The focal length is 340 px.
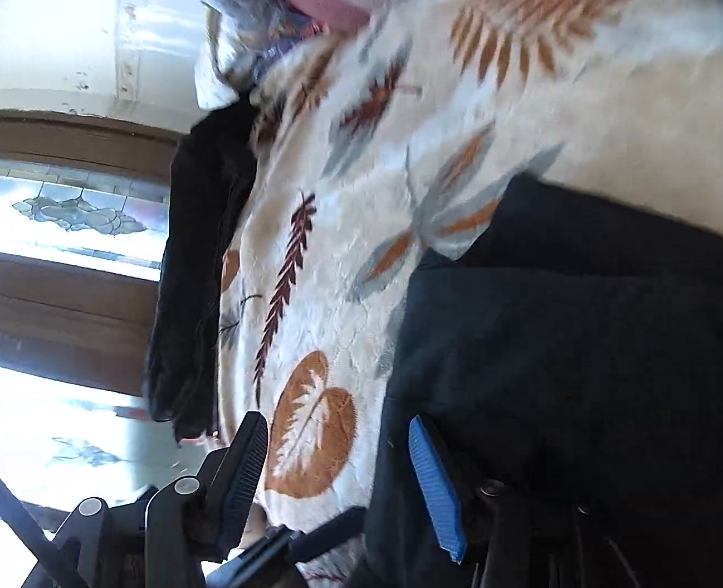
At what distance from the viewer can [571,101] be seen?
0.406 feet

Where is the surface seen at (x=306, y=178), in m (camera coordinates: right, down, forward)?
(-0.064, -0.138, 0.388)

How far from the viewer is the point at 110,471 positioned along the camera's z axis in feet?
2.892

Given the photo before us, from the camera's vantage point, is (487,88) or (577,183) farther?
(487,88)

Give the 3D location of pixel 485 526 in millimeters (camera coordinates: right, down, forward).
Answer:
(29, 51, 60)

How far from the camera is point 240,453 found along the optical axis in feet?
0.275

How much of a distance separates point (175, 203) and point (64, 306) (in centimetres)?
73.1

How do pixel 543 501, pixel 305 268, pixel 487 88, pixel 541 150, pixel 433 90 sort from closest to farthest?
pixel 543 501 < pixel 541 150 < pixel 487 88 < pixel 433 90 < pixel 305 268

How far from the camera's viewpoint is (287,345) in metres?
0.320

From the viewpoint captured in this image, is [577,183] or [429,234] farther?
[429,234]

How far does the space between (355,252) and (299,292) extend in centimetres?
9.2

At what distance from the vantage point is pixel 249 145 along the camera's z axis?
693 millimetres

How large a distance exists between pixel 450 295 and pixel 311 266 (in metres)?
0.208

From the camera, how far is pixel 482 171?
17.0 cm

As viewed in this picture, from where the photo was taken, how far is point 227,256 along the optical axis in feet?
1.806

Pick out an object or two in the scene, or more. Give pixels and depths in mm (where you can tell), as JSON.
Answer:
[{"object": "pants", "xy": [591, 365], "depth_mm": 82}, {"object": "wooden-framed window", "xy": [45, 214]}, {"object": "dark garment", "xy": [202, 280], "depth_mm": 598}]

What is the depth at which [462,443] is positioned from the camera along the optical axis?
4.13 inches

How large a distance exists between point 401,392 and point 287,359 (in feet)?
0.659
